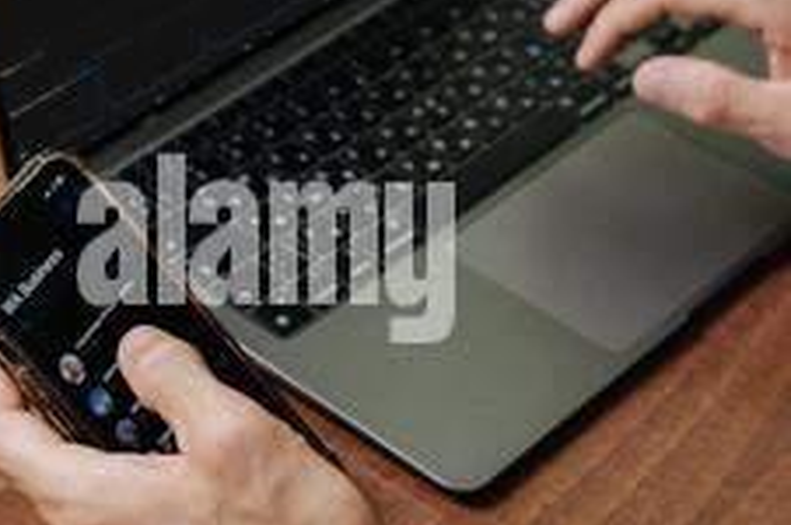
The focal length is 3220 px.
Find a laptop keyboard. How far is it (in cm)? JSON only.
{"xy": [418, 96], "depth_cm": 129.0}
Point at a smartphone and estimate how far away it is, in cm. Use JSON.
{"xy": [75, 330], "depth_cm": 106.7}
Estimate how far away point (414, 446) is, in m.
1.145
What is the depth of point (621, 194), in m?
1.251
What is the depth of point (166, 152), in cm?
125.7
